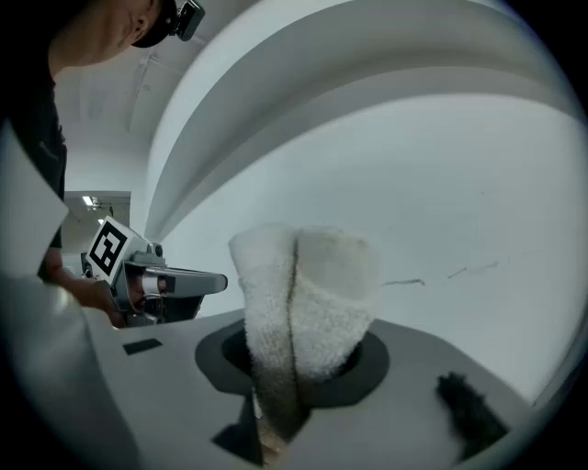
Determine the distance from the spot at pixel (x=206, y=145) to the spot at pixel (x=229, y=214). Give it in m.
Around 0.261 m.

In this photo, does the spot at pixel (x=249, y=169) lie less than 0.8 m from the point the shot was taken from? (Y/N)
Y.

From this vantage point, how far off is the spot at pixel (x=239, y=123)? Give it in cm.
Around 32.5 cm.

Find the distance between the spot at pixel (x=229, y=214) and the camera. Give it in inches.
Around 15.9 in.

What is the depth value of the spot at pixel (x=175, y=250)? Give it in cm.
Around 77.9 cm.

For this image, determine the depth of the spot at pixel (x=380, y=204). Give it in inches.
Around 8.4 in.

